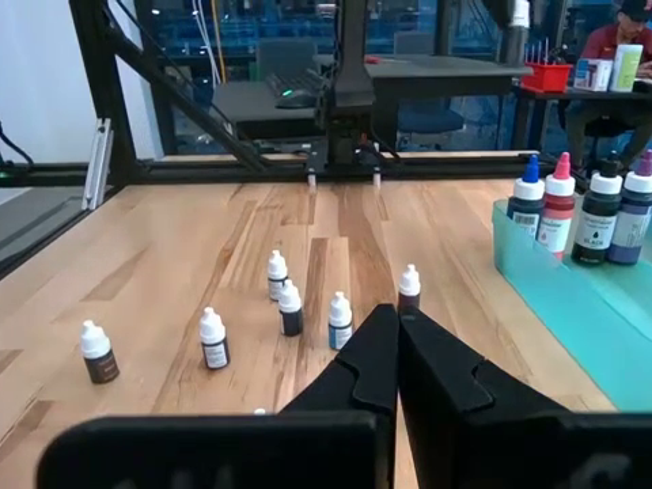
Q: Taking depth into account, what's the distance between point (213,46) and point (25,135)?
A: It comes to 146.9 centimeters.
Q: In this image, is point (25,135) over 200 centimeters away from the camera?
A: Yep.
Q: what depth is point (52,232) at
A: Estimated at 57.7 centimeters.
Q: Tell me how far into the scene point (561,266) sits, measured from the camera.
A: I'd say 32.7 centimeters.
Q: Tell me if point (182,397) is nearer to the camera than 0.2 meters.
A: Nope.
